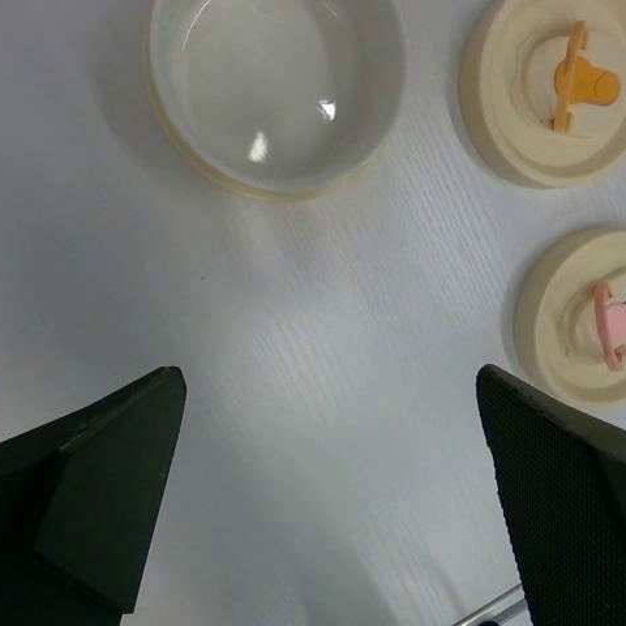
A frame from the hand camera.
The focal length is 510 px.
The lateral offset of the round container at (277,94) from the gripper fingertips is 25 mm to the left.
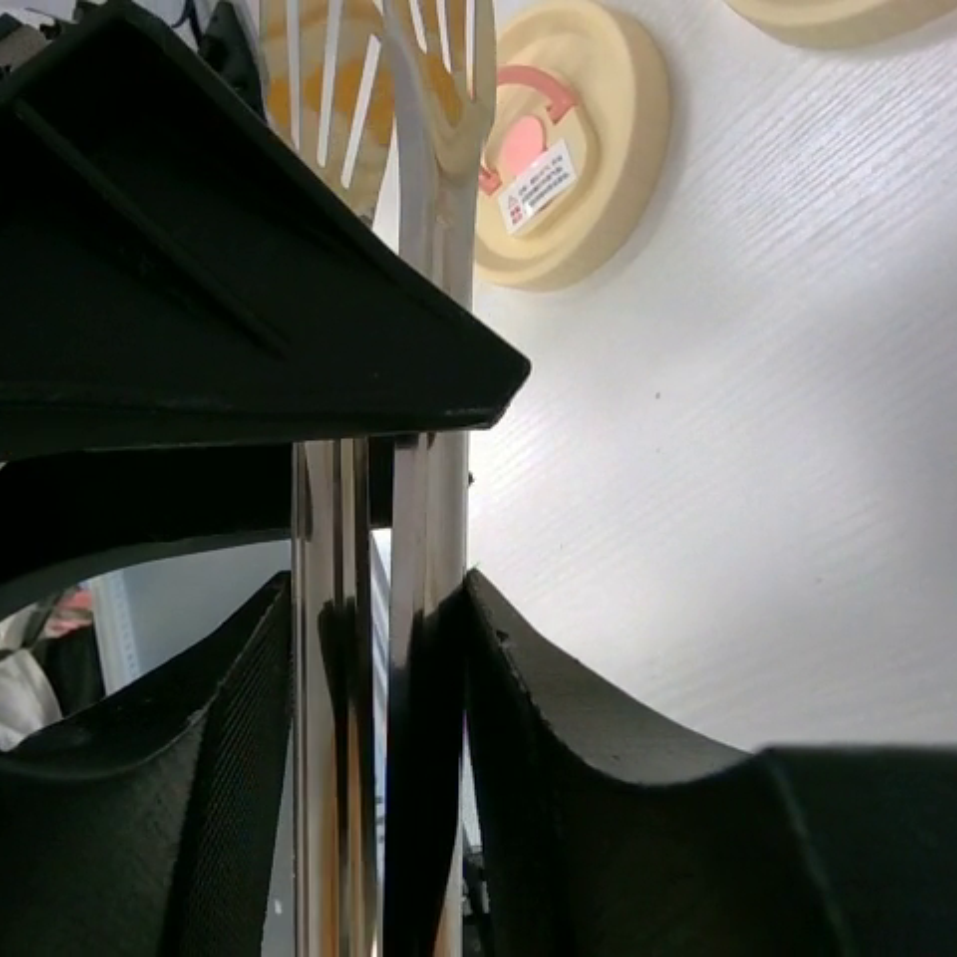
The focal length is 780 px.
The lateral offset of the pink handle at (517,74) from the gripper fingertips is 57 mm to the right.
